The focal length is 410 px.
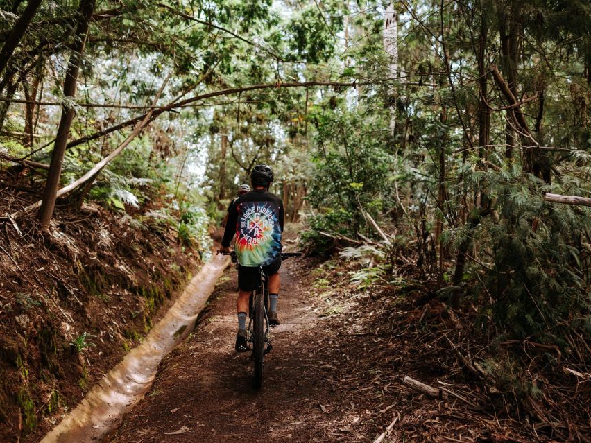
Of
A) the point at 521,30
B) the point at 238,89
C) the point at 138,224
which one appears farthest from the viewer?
the point at 138,224

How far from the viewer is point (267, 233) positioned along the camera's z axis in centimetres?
482

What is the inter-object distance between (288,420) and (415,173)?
399 centimetres

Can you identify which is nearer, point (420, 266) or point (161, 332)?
point (420, 266)

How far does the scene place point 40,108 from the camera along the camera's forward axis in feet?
31.2

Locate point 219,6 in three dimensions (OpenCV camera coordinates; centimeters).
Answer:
(-134, -381, 725)

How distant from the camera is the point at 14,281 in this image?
476 centimetres

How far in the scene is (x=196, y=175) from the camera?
17.7 m

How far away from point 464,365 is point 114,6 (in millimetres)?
6589

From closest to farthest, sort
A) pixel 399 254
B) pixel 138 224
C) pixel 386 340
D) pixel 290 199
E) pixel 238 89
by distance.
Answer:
pixel 386 340, pixel 238 89, pixel 399 254, pixel 138 224, pixel 290 199

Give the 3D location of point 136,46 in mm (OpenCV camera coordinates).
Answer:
(-2796, -3089, 7252)

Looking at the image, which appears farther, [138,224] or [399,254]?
[138,224]

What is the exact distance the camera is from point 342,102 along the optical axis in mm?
10117

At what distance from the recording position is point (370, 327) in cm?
618

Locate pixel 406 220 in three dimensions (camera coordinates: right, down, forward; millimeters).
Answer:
(2614, -16, 9517)

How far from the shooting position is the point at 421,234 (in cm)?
653

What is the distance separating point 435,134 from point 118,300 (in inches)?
225

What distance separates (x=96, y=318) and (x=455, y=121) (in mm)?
5781

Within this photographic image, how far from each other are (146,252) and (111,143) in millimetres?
2874

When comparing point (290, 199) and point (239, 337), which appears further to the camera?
point (290, 199)

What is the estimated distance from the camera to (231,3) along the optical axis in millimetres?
7525

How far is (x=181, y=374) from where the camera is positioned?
17.4 feet

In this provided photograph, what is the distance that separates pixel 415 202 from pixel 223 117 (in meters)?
8.52
